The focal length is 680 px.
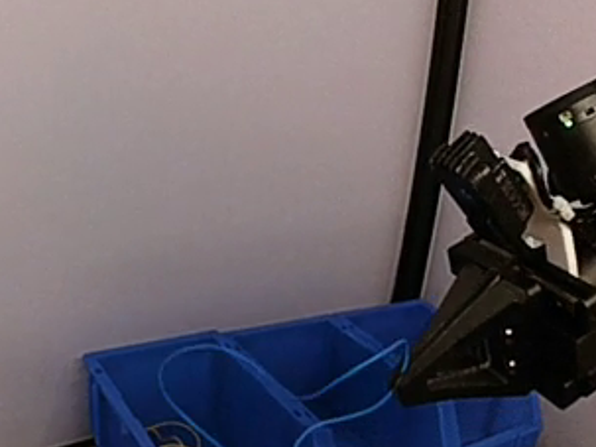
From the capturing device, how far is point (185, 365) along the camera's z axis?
694 mm

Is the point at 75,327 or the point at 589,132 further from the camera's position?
the point at 75,327

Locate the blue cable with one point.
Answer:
(345, 420)

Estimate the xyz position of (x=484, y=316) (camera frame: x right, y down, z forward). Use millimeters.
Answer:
(93, 44, 325)

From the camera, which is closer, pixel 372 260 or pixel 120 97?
pixel 120 97

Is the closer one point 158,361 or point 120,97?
point 120,97

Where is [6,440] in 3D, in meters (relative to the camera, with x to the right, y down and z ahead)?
(-0.305, 0.224, 0.636)

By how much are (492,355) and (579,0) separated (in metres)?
0.575

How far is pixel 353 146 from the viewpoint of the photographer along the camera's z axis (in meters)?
0.841

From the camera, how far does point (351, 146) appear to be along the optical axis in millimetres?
838

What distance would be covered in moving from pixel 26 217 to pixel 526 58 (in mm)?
618

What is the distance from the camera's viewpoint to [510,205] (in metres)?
0.307

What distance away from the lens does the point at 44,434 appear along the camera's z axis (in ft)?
2.182

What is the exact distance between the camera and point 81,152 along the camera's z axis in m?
0.612

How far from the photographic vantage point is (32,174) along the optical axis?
58.4cm

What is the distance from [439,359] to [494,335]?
0.110ft

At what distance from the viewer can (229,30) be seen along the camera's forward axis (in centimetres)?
67.9

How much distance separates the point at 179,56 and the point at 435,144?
0.401 m
